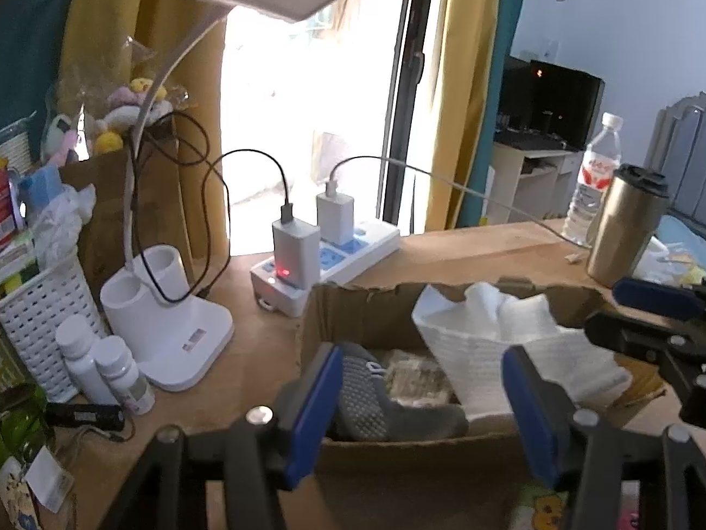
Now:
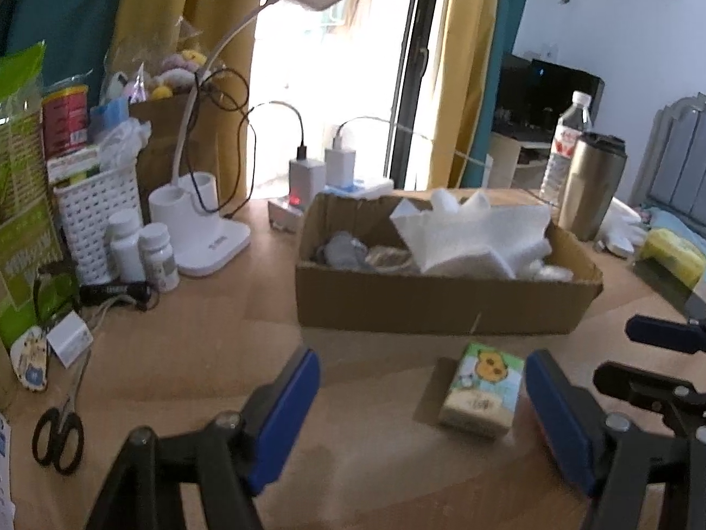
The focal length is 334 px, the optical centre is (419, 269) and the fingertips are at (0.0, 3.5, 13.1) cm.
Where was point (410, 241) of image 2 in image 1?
[446, 366]
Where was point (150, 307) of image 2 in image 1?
[126, 437]
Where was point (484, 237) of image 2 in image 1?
[549, 372]
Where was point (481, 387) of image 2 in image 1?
out of view
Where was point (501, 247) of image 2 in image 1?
[570, 381]
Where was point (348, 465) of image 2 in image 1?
out of view
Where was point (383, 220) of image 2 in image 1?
[403, 319]
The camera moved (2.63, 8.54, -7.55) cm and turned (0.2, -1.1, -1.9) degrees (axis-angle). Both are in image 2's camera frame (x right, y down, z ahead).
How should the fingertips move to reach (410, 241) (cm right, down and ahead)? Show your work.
Match in image 1: (446, 366)
Lens distortion: small
With the camera's turn undone = (446, 366) rotated by (-0.2, 1.1, 1.9) degrees = (449, 368)
Shift in y = 368 - 241 = 127 px
Pixels from centre = 368 - 269 = 99 px
Depth = (focal length × move down - pixels from centre × move ahead) / shift = (334 × 8.54 - 99 × (-7.55)) / 127 = (2852.36 - (-747.45)) / 127 = 3599.81 / 127 = 28.3 cm
Right of the camera = (x - centre x) × depth / focal length = (410 - 419) × 28.3 / 334 = -0.8 cm
Down from the camera = (y - centre y) × depth / focal length = (241 - 269) × 28.3 / 334 = -2.4 cm
From the fingertips = (right, down, depth) - fingertips = (-0.8, -2.4, 28.3) - (0.0, 3.5, 13.1) = (-0.8, -5.9, 15.2) cm
Would closing now pinch that exact spot? no
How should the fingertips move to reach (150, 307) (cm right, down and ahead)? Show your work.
Match in image 1: (126, 437)
Lens distortion: too large to triangulate
Depth by eye ≈ 23.0 cm
Right of the camera ≈ -24.7 cm
Down from the camera ≈ 3.5 cm
From the fingertips = (right, down, depth) - fingertips = (-24.7, 3.5, 23.0) - (0.0, 3.5, 13.1) = (-24.7, 0.0, 9.9) cm
Would closing now pinch that exact spot? no
